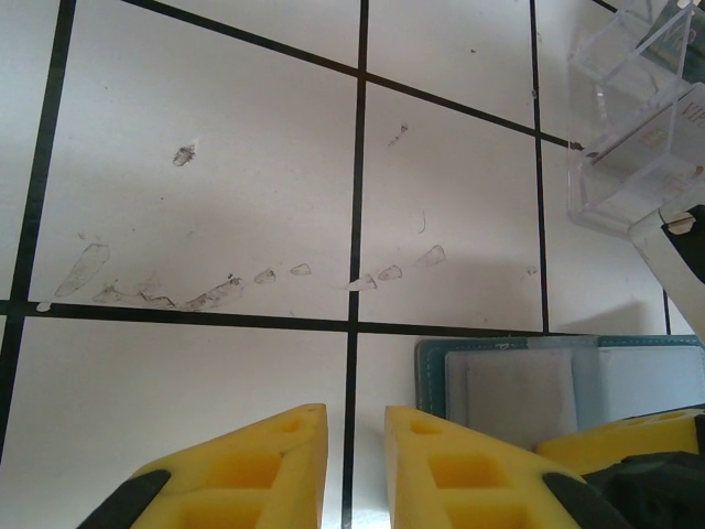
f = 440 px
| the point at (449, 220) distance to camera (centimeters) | 18.4 |
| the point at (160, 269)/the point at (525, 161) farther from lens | point at (525, 161) |
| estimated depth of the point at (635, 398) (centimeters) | 21.8 |
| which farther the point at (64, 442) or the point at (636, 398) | point at (636, 398) |
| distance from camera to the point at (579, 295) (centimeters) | 21.5 |
